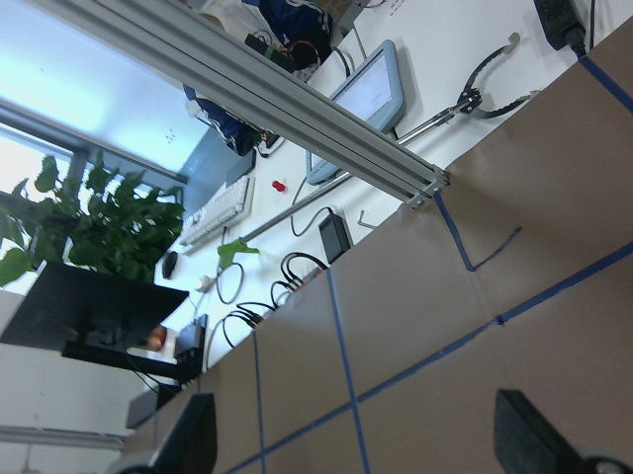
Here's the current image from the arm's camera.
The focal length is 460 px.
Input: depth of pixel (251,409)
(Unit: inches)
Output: Pixel (251,409) sits about 33.9 inches away.
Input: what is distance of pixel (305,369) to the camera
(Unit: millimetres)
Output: Its depth is about 772 millimetres.
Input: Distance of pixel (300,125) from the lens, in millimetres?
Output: That's 532 millimetres.
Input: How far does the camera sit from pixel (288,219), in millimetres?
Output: Looks like 1118 millimetres.
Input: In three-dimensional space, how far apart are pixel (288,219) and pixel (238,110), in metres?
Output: Best guess: 0.621 metres.
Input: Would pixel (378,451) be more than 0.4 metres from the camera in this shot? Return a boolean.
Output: true
